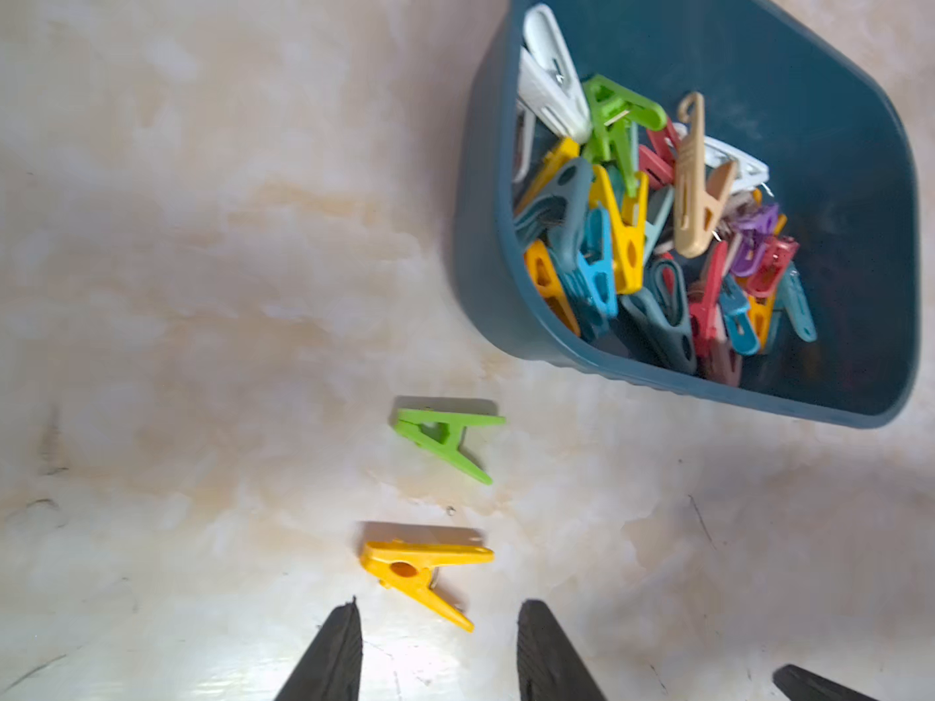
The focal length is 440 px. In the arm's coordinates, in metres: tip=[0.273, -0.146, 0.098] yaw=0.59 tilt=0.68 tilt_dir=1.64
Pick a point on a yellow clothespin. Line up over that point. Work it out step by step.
Yellow clothespin: at (421, 567)
Going straight down, the gripper lands at: (349, 545)
Gap right in the image: about 0.027 m
Gap up in the image: about -0.008 m
Image right, in the arm's axes = (cos(yaw), sin(yaw)) = (cos(0.59), sin(0.59)) = (0.831, 0.556)
Image up, in the arm's axes = (-sin(yaw), cos(yaw)) = (-0.556, 0.831)
Move = gap right * image right + gap up * image up = 0.027 * (0.831, 0.556) + (-0.008) * (-0.556, 0.831) = (0.027, 0.008) m
Target = tip + move = (0.273, -0.146) + (0.027, 0.008) = (0.300, -0.138) m
Length of the move = sqrt(0.027^2 + 0.008^2) = 0.028 m
Already lined up (within 0.02 m)? 0.028 >= 0.02, so no
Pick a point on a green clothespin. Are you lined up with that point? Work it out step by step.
Green clothespin: at (446, 432)
Going straight down, the gripper lands at: (349, 545)
Gap right in the image: about 0.038 m
Gap up in the image: about 0.041 m
Image right, in the arm's axes = (cos(yaw), sin(yaw)) = (cos(0.59), sin(0.59)) = (0.831, 0.556)
Image up, in the arm's axes = (-sin(yaw), cos(yaw)) = (-0.556, 0.831)
Move = gap right * image right + gap up * image up = 0.038 * (0.831, 0.556) + 0.041 * (-0.556, 0.831) = (0.009, 0.055) m
Target = tip + move = (0.273, -0.146) + (0.009, 0.055) = (0.282, -0.091) m
Length of the move = sqrt(0.009^2 + 0.055^2) = 0.056 m
Lined up (within 0.02 m)? 0.056 >= 0.02, so no
